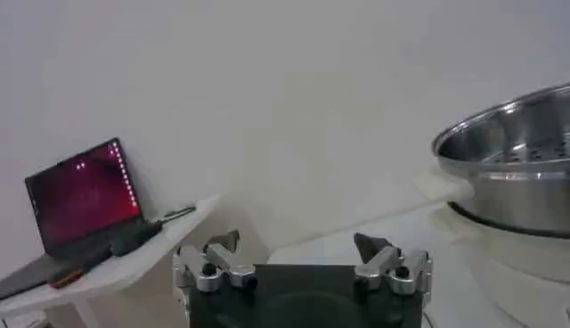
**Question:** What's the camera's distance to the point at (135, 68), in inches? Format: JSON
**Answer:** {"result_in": 32.3}

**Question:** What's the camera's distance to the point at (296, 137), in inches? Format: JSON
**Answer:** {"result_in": 29.7}

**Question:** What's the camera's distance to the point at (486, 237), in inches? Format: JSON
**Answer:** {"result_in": 12.8}

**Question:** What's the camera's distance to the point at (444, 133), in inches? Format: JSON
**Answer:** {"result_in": 17.2}

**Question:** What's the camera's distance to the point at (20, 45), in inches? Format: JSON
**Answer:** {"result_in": 35.1}

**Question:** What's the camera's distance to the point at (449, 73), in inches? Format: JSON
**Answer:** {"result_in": 25.0}

